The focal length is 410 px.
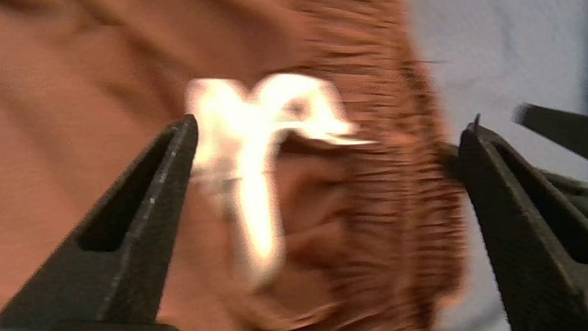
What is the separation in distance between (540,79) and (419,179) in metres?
0.190

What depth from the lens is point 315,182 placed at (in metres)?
0.191

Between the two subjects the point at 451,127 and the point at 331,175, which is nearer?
the point at 331,175

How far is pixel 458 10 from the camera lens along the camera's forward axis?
0.265 m

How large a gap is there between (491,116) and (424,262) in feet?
0.516

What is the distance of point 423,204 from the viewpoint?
0.615 ft

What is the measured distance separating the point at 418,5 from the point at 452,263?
16.1cm

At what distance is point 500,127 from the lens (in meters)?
0.297

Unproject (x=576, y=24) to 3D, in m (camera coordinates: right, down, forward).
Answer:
(0.224, -0.112, 0.318)

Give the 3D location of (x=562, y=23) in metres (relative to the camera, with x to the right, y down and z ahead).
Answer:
(0.207, -0.110, 0.310)

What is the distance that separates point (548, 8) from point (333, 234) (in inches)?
10.09

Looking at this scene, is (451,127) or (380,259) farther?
(451,127)

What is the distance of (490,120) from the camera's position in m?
0.291

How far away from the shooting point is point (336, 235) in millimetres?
187

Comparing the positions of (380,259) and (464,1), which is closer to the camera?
(380,259)

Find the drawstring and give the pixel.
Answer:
(257, 122)

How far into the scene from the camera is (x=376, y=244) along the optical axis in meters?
0.187

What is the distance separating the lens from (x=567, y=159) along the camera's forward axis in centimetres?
32.1
